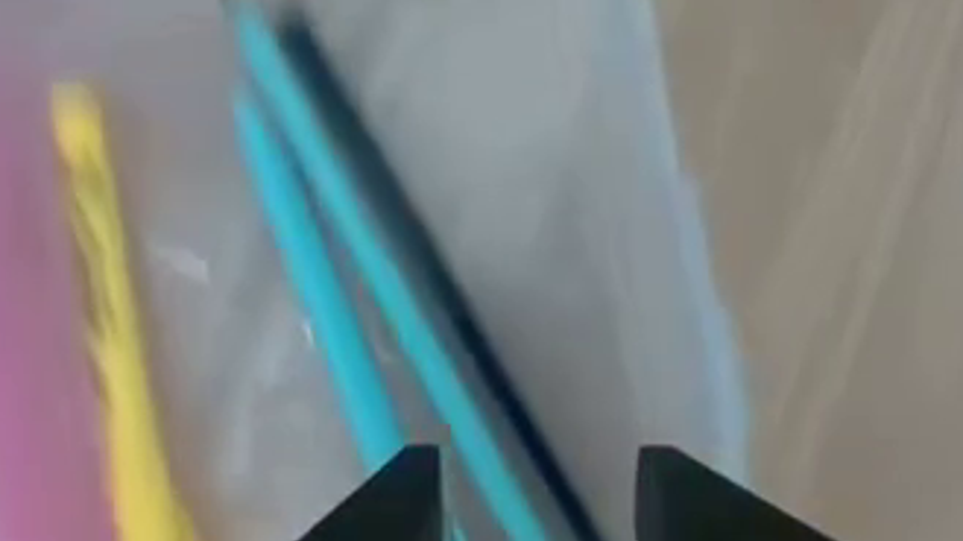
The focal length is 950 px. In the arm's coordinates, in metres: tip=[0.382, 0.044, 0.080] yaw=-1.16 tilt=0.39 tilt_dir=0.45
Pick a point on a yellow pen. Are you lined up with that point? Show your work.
Yellow pen: at (124, 390)
Going straight down, the gripper lands at: (519, 442)
Offset right in the image ≈ -0.076 m
Offset up in the image ≈ 0.010 m
Image right, in the arm's axes = (cos(yaw), sin(yaw)) = (cos(-1.16), sin(-1.16)) = (0.399, -0.917)
Image up, in the arm's axes = (-sin(yaw), cos(yaw)) = (0.917, 0.399)
Move = offset right · image right + offset up · image up = -0.076 · (0.399, -0.917) + 0.010 · (0.917, 0.399) = (-0.021, 0.074) m
Target = tip + move = (0.382, 0.044) + (-0.021, 0.074) = (0.361, 0.118) m
Distance to move = √((-0.021)² + 0.074²) = 0.077 m
Lined up (within 0.02 m)? 0.077 ≥ 0.02, so no
